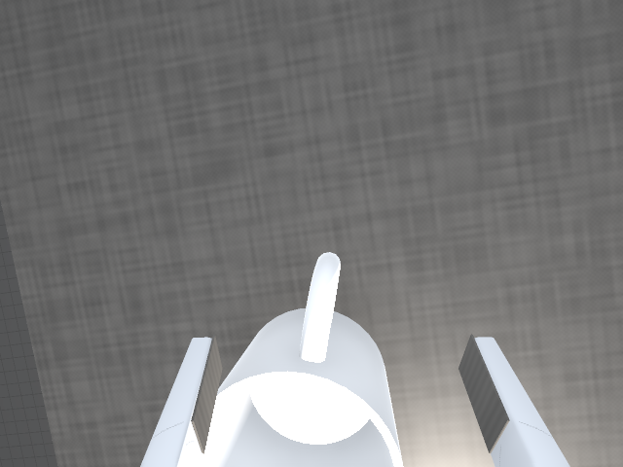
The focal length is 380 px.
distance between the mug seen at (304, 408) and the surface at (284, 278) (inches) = 2.8
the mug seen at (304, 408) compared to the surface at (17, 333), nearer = mug seen at (304, 408)
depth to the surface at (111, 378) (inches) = 8.8
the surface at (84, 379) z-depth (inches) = 8.8
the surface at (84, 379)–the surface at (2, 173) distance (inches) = 5.0
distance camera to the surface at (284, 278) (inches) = 8.1
